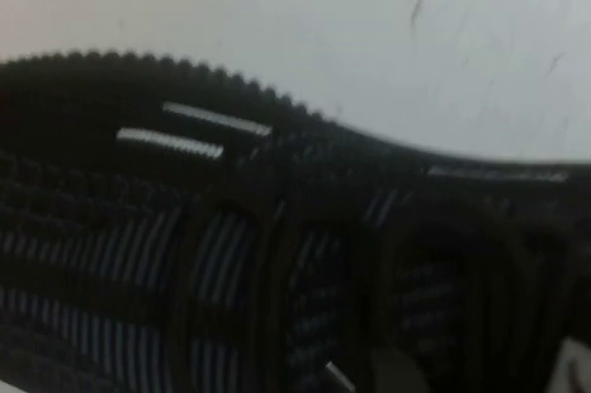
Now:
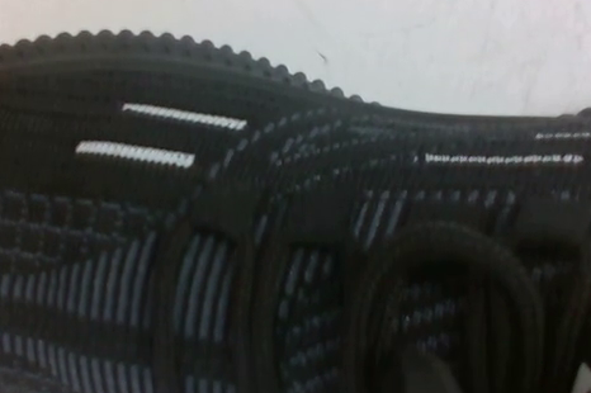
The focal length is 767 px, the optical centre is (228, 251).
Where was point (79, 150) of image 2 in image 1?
[119, 134]
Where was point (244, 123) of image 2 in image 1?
[269, 130]
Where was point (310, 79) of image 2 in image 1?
[324, 125]
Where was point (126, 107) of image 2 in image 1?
[165, 107]
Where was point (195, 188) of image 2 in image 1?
[222, 173]
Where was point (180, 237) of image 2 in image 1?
[204, 213]
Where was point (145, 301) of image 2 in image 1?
[164, 267]
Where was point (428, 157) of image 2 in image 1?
[431, 170]
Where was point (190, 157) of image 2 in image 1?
[220, 149]
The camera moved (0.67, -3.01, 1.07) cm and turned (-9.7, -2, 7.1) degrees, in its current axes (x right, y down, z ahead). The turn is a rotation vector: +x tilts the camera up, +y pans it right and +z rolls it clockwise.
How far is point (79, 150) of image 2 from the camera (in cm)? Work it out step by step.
Same point in image 1: (119, 134)
Lens distortion: small
Without the rotation = (119, 134) rotated by (9.7, 2, -7.1) degrees = (120, 11)
Parallax in y = 11 - 150 = -139 px
Pixels from centre = 11 - 251 = -240 px
Depth = (focal length · move down - pixels from centre · move ahead) / parallax = (767 · (-3.01) - (-240) · 1.07) / (-139) = (-2308.67 - (-256.8)) / (-139) = -2051.87 / (-139) = 14.8 cm
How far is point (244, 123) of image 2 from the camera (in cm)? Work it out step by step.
Same point in image 1: (269, 130)
Lens distortion: small
Without the rotation = (269, 130) rotated by (9.7, 2, -7.1) degrees = (274, -14)
Parallax in y = -14 - 123 = -137 px
Pixels from centre = -14 - 251 = -265 px
Depth = (focal length · move down - pixels from centre · move ahead) / parallax = (767 · (-3.01) - (-265) · 1.07) / (-137) = (-2308.67 - (-283.55)) / (-137) = -2025.12 / (-137) = 14.8 cm
